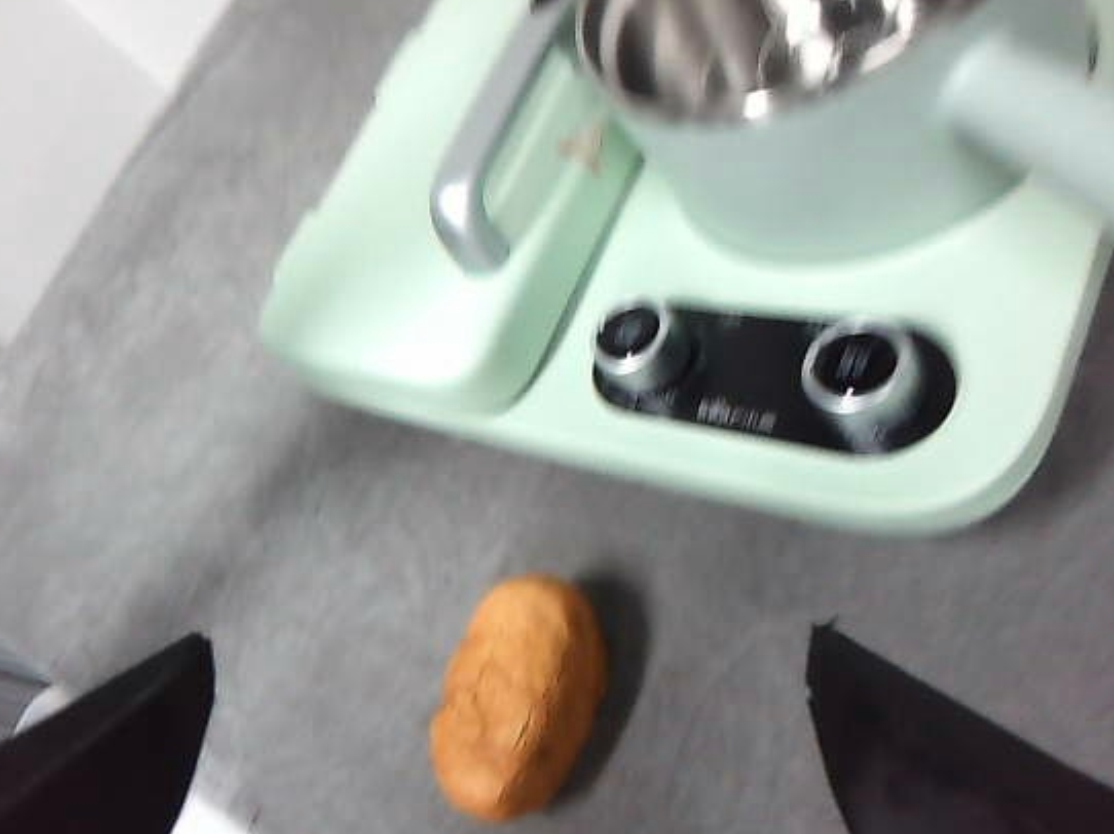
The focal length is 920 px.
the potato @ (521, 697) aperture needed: 6.1 cm.
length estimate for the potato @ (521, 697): 9.0 cm.
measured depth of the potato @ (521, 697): 33.8 cm.
